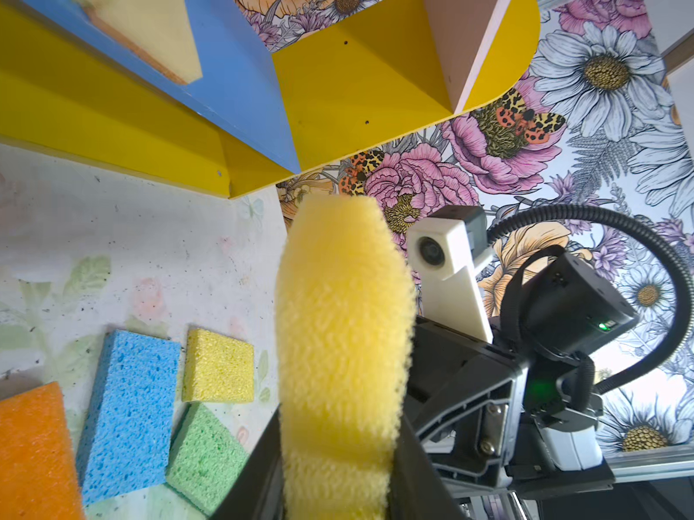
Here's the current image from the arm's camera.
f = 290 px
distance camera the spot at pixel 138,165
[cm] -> 32.7 cm
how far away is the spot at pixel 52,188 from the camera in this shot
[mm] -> 246 mm
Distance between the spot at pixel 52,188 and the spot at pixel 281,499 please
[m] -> 0.319 m
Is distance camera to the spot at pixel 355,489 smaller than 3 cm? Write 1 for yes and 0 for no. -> 0
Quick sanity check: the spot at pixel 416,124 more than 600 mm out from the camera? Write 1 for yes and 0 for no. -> 0
